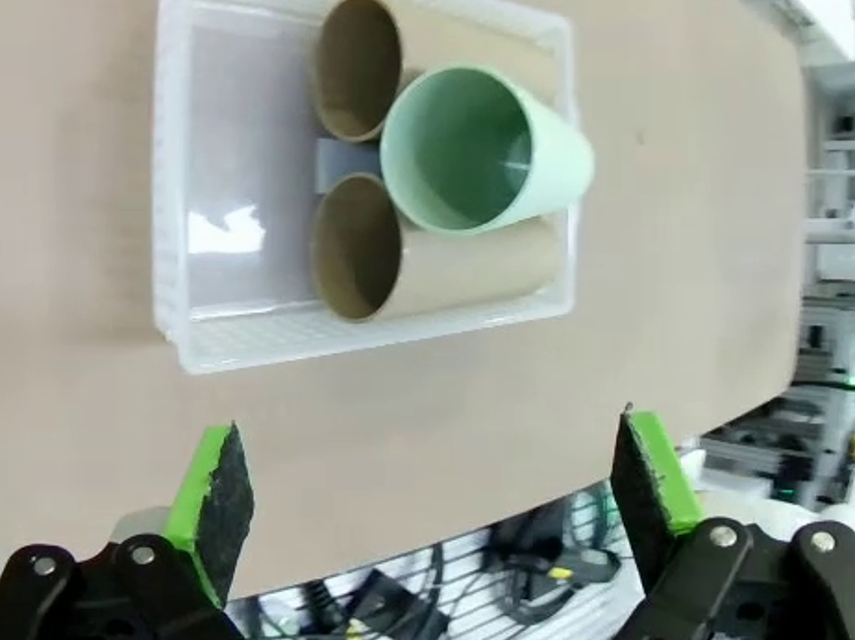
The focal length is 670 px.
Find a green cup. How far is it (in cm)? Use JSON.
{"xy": [480, 150], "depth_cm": 37.5}
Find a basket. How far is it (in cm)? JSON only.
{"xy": [221, 160], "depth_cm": 37.8}
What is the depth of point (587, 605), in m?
0.89
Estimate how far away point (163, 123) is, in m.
0.34
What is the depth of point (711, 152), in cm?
75.9
